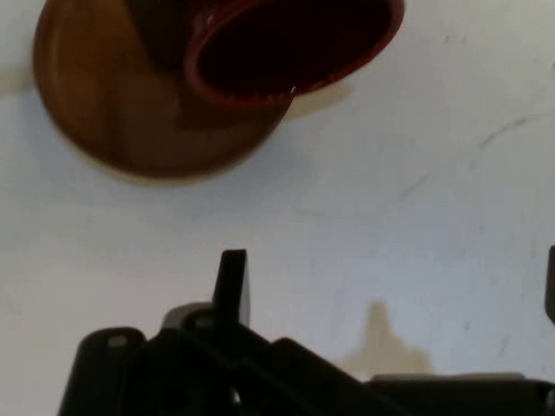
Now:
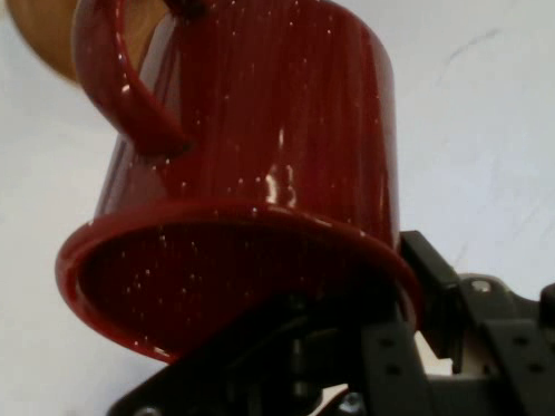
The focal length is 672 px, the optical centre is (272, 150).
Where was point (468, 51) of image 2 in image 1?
[500, 137]
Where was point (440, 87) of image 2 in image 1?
[476, 171]
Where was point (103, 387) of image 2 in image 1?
out of view
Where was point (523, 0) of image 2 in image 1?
[548, 90]
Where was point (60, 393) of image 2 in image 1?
out of view
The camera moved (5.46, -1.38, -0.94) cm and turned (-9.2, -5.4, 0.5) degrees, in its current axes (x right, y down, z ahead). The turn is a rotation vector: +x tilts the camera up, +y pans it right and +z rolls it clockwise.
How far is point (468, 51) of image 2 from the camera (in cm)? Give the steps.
Same point in image 1: (500, 137)
Lens distortion: small
Without the rotation = (500, 137) rotated by (9.2, 5.4, -0.5) degrees = (577, 23)
Shift in x = 577 - 468 = 109 px
Pixels from centre = 577 - 272 = 305 px
Depth = (focal length * move right - pixels from centre * move ahead) / shift = (672 * 5.46 - 305 * (-0.94)) / 109 = (3669.12 - (-286.7)) / 109 = 3955.82 / 109 = 36.3 cm
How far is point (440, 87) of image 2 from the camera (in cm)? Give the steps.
Same point in image 1: (476, 171)
Lens distortion: small
Without the rotation = (476, 171) rotated by (9.2, 5.4, -0.5) degrees = (549, 59)
Shift in x = 549 - 440 = 109 px
Pixels from centre = 549 - 272 = 277 px
Depth = (focal length * move right - pixels from centre * move ahead) / shift = (672 * 5.46 - 277 * (-0.94)) / 109 = (3669.12 - (-260.38)) / 109 = 3929.5 / 109 = 36.1 cm
